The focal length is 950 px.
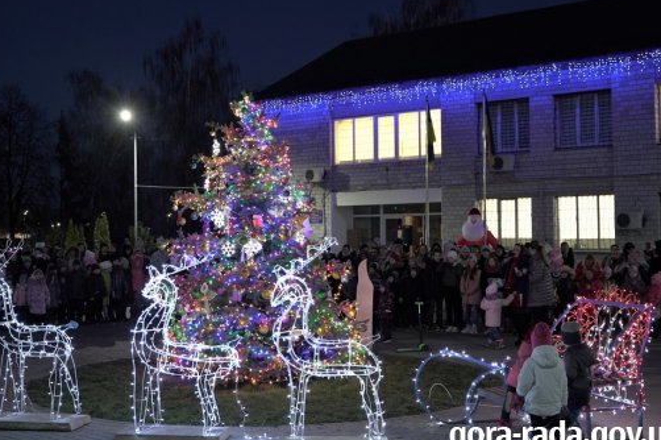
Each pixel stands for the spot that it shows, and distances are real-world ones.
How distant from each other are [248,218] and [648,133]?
16858 mm

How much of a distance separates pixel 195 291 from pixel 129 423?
9.61 feet

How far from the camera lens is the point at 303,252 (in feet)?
46.5

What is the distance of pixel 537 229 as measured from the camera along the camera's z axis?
95.9ft

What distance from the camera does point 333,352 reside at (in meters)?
14.0

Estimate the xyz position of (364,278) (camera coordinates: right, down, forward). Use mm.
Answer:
(565, 987, 16118)

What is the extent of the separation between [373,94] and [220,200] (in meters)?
19.0

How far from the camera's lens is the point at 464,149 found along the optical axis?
1210 inches

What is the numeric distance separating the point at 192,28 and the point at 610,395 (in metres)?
40.5

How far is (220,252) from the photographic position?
13.9 m

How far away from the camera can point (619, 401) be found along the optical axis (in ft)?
36.7

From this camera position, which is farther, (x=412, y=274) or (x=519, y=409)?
(x=412, y=274)

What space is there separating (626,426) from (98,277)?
16170 mm

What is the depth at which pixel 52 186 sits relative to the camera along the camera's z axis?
6044cm

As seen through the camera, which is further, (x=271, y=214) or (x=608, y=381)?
(x=271, y=214)

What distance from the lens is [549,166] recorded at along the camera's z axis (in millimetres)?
29036

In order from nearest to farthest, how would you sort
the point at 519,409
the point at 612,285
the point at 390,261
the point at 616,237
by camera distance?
1. the point at 519,409
2. the point at 612,285
3. the point at 390,261
4. the point at 616,237

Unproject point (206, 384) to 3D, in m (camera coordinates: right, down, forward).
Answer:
(-1.32, 1.73, 10.07)

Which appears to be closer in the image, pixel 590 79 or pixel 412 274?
pixel 412 274

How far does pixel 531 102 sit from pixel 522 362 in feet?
67.2

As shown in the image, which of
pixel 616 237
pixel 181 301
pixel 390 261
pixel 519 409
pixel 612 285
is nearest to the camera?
pixel 519 409

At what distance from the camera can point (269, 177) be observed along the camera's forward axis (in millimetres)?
13904

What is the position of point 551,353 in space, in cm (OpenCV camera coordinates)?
(203, 123, 890)
